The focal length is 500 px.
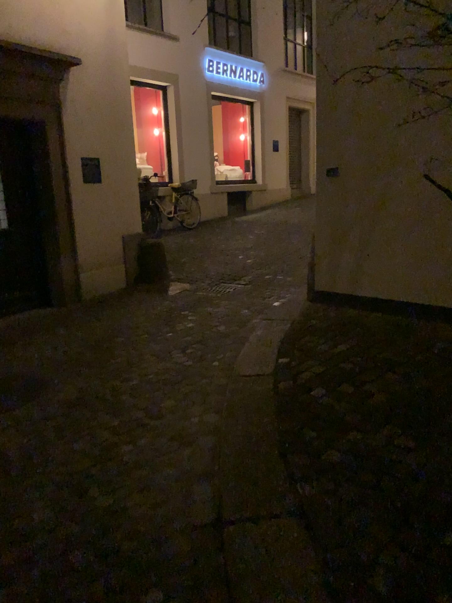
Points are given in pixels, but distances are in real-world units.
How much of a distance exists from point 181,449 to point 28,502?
2.38ft

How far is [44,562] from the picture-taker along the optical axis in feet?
5.84

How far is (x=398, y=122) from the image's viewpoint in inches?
150

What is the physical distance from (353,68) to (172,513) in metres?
3.55

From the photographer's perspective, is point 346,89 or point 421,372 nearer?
point 421,372

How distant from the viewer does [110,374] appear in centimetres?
348

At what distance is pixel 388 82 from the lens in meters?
3.81

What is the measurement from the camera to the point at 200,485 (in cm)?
221

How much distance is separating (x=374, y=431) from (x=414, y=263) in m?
1.99

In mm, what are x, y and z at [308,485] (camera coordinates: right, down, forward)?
(334, 763, 2002)

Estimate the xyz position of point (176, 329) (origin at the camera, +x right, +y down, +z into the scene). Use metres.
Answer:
(-0.42, 0.30, 4.35)

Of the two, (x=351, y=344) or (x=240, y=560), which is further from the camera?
(x=351, y=344)

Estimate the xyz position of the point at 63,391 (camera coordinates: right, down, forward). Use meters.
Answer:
(-1.05, 0.63, 3.25)

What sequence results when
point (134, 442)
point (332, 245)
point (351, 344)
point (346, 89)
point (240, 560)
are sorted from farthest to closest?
point (332, 245)
point (346, 89)
point (351, 344)
point (134, 442)
point (240, 560)

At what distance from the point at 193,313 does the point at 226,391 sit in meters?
1.84

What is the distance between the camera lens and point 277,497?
195cm

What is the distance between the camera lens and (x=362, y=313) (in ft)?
13.7

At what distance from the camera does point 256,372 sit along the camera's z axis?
3.18 m

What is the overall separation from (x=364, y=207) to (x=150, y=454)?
2744 millimetres

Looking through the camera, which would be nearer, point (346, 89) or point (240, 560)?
point (240, 560)

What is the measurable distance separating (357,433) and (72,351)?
2.52 m

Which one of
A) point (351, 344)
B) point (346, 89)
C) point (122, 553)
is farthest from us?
point (346, 89)

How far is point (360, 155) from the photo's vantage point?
13.5ft
